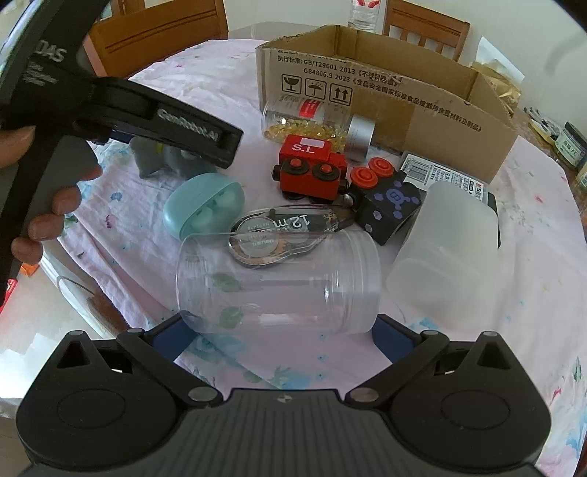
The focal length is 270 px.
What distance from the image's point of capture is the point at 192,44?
0.515 metres

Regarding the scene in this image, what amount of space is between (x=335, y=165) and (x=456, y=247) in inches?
3.94

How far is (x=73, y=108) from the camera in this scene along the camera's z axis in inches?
3.08

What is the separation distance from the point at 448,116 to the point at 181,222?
0.223 m

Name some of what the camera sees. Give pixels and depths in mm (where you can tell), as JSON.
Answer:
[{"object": "flat packet", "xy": [444, 176]}, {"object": "frosted plastic container", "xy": [447, 246], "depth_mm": 140}, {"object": "open cardboard box", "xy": [385, 98], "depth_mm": 196}, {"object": "dark blue wagon", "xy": [385, 202], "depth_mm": 166}, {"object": "clear plastic jar", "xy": [278, 282]}, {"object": "red toy train", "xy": [312, 169], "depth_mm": 183}]

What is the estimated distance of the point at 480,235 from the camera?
5.61 inches

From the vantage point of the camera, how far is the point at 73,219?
7.32 inches

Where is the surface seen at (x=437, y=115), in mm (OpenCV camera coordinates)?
(129, -115, 183)

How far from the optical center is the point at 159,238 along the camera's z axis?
0.181 metres

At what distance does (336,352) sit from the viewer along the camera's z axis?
14.3cm

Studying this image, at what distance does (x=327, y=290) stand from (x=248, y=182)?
0.127 metres

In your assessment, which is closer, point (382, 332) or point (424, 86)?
point (382, 332)

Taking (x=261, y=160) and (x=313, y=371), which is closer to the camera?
(x=313, y=371)

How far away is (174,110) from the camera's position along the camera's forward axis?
10.6 cm

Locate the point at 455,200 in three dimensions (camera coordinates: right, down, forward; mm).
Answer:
(120, -36, 161)

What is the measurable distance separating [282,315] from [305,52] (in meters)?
0.333

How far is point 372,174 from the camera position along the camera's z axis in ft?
0.580

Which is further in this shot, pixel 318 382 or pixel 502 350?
pixel 318 382
